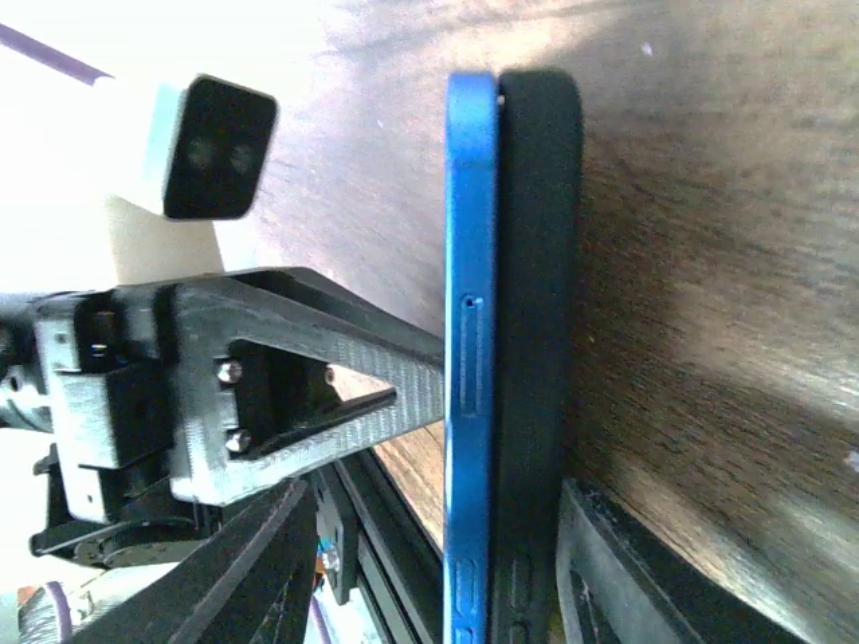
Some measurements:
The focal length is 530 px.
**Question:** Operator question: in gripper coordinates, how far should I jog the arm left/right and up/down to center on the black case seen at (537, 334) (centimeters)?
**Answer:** Right: 1.6 cm, up: 3.3 cm

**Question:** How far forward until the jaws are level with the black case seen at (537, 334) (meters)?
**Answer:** 0.006 m

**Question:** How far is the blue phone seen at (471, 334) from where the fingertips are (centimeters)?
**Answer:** 3.5 cm

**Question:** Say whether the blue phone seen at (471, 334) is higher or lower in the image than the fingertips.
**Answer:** Higher

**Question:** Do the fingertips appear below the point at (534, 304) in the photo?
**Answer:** Yes

